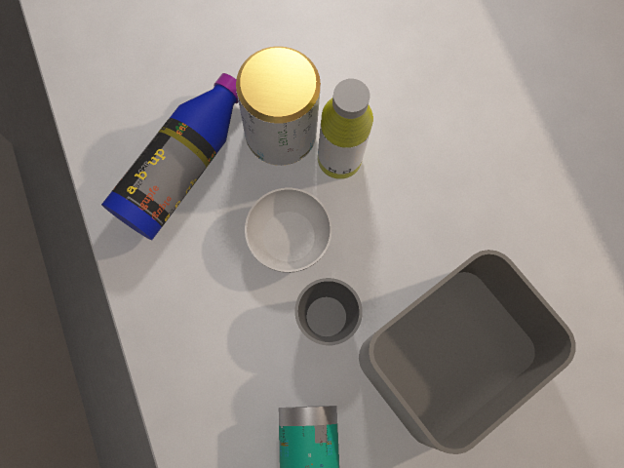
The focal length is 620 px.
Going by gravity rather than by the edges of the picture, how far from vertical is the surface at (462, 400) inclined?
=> 90°.
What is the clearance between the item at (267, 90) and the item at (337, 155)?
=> 0.006 metres.
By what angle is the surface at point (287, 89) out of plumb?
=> 90°.
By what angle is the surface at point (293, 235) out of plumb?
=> 90°.
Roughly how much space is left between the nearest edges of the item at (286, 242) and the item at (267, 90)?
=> 0.033 metres.
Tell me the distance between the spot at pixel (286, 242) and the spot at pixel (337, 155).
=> 0.102 metres.
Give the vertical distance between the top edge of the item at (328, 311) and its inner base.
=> 0.039 metres.
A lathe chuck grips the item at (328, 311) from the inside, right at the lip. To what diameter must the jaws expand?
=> 0.055 metres.
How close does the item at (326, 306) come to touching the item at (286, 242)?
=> 0.018 metres.
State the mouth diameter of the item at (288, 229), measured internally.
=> 0.079 metres.
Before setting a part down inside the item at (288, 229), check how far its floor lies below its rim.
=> 0.028 metres.
